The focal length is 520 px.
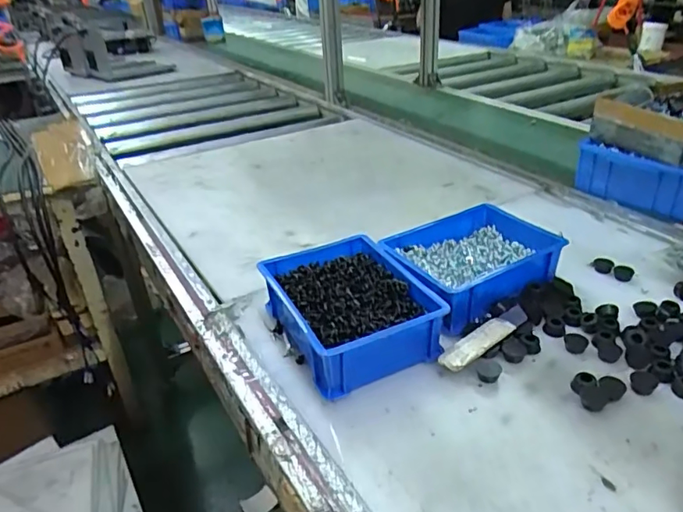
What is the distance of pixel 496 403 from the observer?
1.625 ft

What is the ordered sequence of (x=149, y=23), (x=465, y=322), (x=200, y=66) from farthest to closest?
1. (x=149, y=23)
2. (x=200, y=66)
3. (x=465, y=322)

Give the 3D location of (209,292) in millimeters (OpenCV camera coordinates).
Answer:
(-167, 46, 678)

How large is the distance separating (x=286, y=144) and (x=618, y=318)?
2.650 ft

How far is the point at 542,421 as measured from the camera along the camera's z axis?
1.540 ft

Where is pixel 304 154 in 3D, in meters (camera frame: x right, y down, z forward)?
(-0.078, -0.214, 1.109)

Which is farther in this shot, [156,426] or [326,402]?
[156,426]

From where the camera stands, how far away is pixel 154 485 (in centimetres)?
135.0

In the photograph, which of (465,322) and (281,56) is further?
(281,56)

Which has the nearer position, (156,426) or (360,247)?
(360,247)

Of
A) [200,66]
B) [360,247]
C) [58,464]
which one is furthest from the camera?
[200,66]

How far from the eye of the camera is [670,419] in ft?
1.51

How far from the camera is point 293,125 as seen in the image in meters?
1.40

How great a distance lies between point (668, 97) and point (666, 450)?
0.65m

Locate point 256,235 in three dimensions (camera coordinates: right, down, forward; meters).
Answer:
(-0.129, -0.032, 0.809)

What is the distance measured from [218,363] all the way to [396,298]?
201 mm

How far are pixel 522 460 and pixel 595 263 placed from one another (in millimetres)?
352

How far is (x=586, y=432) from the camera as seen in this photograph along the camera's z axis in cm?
45.6

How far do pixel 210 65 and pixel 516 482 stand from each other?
1.86m

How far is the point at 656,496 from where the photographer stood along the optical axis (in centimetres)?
39.7

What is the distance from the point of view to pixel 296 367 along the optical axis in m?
0.56

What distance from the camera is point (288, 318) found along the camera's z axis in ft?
2.02

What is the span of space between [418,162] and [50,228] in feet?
2.49
